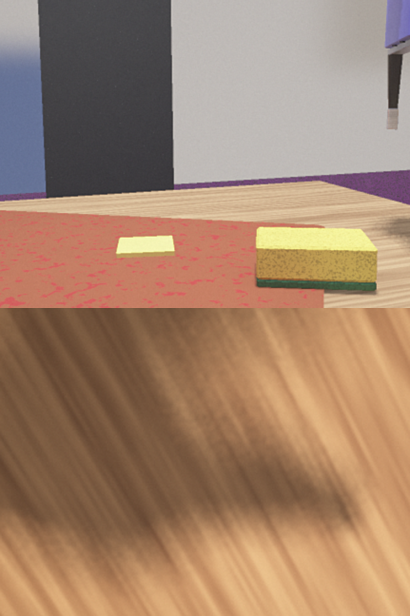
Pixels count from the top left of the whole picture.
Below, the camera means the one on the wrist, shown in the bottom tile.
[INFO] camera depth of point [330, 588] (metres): 0.234
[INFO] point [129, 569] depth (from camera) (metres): 0.240
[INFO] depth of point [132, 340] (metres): 0.227
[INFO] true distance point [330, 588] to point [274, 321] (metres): 0.114
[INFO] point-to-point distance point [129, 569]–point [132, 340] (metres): 0.094
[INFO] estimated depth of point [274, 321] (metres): 0.222
